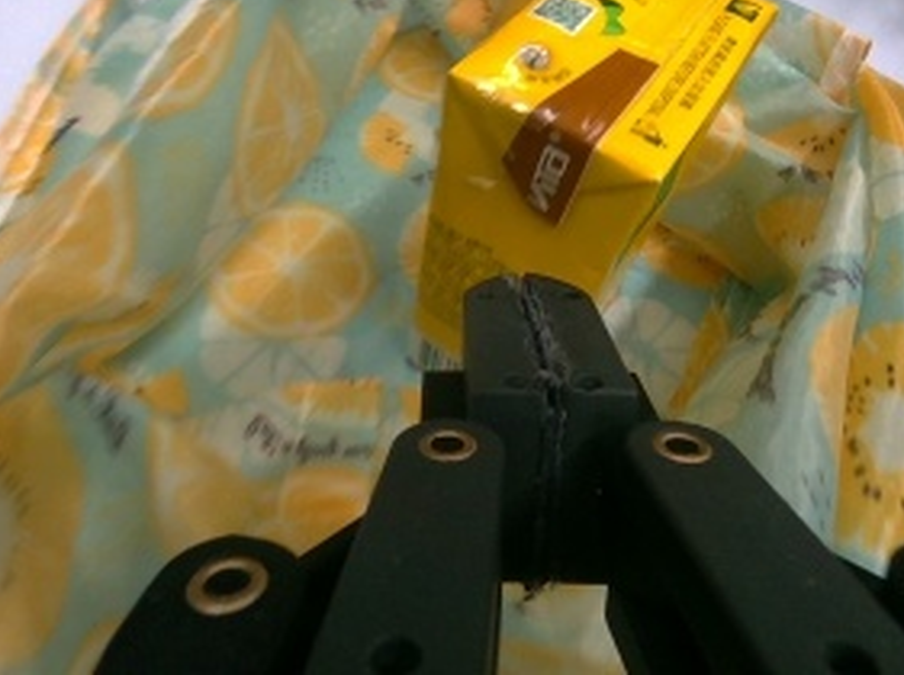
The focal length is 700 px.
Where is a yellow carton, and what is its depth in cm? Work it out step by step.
Pixel: (587, 94)
Endpoints: (449, 82), (656, 205)
Size in the image = sqrt((656 - 449)^2 + (205 - 82)^2) = 241 px
Actual size: about 4.7 cm
Depth = focal length * actual size / size in the image = 700 * 4.7 / 241 = 13.7 cm
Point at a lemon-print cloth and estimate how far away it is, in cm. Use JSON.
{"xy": [120, 409], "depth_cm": 11.0}
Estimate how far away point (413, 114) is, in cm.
25.3
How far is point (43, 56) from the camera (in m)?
0.24
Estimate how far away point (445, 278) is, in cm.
18.0
